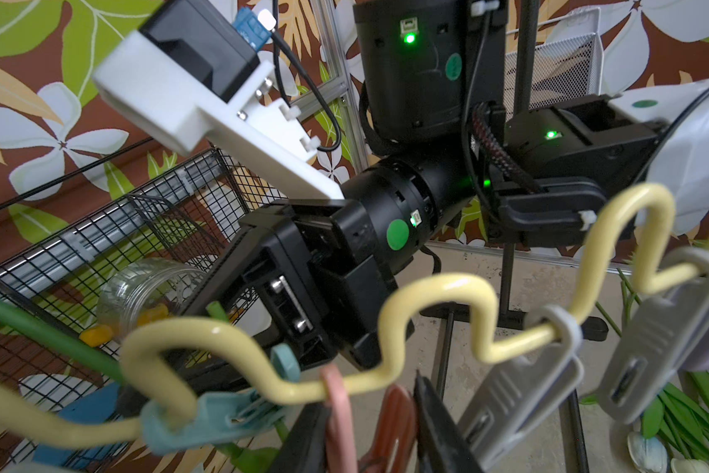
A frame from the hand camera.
what move, relative to the hand itself, reaches the pink clothespin @ (385, 453)
[millimetres] Right: 3 mm, then down: 1 mm, then back: 17 mm.
